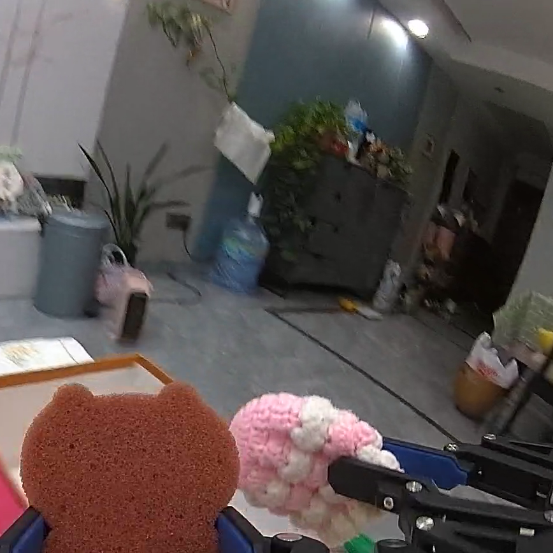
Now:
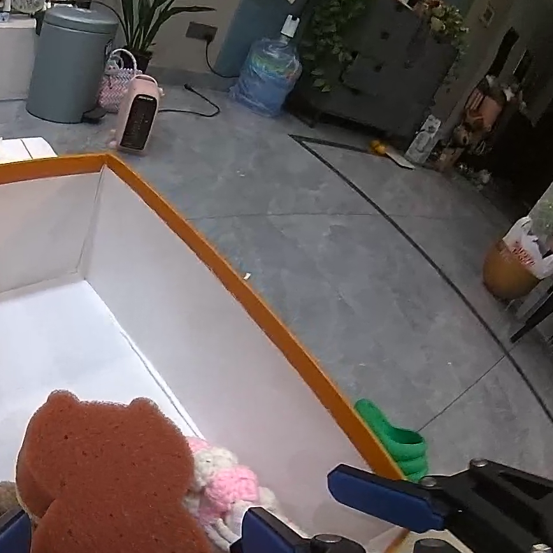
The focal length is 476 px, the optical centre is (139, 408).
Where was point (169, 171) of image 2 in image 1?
[163, 359]
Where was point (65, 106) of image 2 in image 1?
[67, 302]
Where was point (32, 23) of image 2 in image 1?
[36, 226]
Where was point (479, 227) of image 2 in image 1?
[449, 357]
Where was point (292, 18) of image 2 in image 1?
[255, 197]
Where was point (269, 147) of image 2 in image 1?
[248, 324]
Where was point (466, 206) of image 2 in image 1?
[435, 340]
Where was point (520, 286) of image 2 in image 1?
[489, 399]
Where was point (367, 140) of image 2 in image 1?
[336, 299]
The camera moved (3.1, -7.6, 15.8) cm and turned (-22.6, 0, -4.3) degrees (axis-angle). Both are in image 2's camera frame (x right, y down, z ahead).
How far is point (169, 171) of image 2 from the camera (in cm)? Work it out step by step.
Match in image 1: (163, 359)
Lens distortion: too large to triangulate
Depth by eye ≈ 134.8 cm
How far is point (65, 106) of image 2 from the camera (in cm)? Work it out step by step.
Match in image 1: (67, 302)
Lens distortion: too large to triangulate
Depth by eye ≈ 132.0 cm
